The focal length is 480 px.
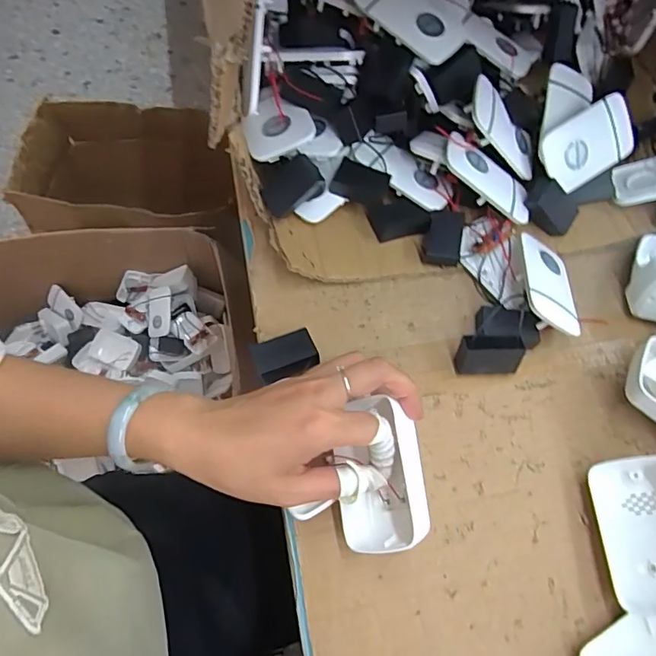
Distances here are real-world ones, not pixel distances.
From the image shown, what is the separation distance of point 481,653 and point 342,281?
0.287 m

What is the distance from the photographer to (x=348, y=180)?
1.426 feet

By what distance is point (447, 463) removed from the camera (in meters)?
0.365

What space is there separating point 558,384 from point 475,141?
0.224m

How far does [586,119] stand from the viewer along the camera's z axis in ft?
1.417

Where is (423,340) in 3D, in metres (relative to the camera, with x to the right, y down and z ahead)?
(0.081, 0.011, 0.408)

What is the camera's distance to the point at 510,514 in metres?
0.351

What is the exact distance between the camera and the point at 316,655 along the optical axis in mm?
304

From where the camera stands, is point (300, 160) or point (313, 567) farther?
point (300, 160)

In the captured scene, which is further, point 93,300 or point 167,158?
point 167,158

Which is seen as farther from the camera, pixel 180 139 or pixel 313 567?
pixel 180 139

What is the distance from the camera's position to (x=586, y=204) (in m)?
0.464

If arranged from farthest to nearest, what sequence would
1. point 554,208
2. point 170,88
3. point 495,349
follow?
point 170,88 → point 554,208 → point 495,349

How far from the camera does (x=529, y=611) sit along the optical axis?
32.3 centimetres

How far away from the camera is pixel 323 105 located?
0.419m

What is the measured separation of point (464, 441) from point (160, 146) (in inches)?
42.56

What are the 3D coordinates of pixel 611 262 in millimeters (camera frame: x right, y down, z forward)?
(265, -61, 450)

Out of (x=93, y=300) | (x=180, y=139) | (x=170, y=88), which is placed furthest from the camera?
(x=170, y=88)

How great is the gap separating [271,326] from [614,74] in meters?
0.451

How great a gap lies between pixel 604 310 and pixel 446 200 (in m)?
0.173

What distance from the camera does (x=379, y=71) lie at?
42.3 centimetres

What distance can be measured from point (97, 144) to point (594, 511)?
1.245 metres

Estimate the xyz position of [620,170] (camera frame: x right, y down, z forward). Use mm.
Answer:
(293, -157, 482)
